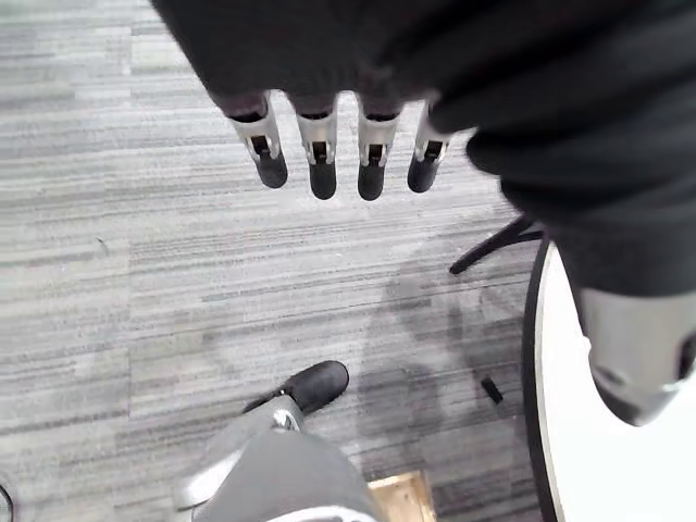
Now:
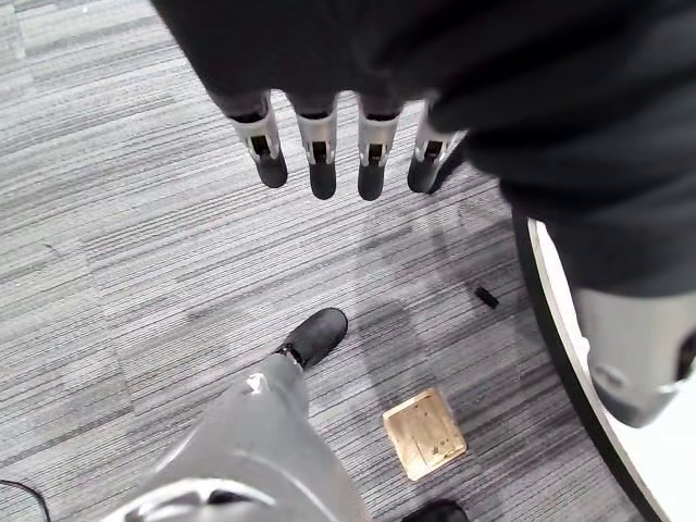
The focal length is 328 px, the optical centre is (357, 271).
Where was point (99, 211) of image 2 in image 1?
[153, 221]
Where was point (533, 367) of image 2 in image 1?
[526, 476]
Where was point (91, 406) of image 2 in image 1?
[93, 399]
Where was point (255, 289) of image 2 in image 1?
[269, 325]
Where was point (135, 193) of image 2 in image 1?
[188, 212]
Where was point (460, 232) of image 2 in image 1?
[478, 317]
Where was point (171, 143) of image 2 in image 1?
[232, 175]
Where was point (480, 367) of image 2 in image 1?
[470, 461]
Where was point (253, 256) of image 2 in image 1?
[276, 293]
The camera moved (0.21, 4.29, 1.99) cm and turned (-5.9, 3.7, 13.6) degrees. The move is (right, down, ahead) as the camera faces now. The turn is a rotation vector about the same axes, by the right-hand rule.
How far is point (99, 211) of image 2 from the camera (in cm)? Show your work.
Same point in image 1: (153, 221)
Lens distortion: small
Corrected for the turn = (153, 221) rotated by (5.9, -3.7, -13.6) degrees = (109, 238)
Disparity in y = 238 - 211 = 27 px
Pixels from centre = 238 - 271 = -33 px
Depth = (focal length * move down - pixels from centre * move ahead) / disparity = (328 * 4.29 - (-33) * 1.99) / 27 = (1407.12 - (-65.67)) / 27 = 1472.79 / 27 = 54.5 cm
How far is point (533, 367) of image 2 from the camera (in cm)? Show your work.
Same point in image 1: (526, 476)
Lens distortion: small
Corrected for the turn = (526, 476) rotated by (5.9, -3.7, -13.6) degrees = (528, 388)
Disparity in y = 388 - 367 = 21 px
Pixels from centre = 388 - 271 = 117 px
Depth = (focal length * move down - pixels from centre * move ahead) / disparity = (328 * 4.29 - 117 * 1.99) / 21 = (1407.12 - 232.83) / 21 = 1174.29 / 21 = 55.9 cm
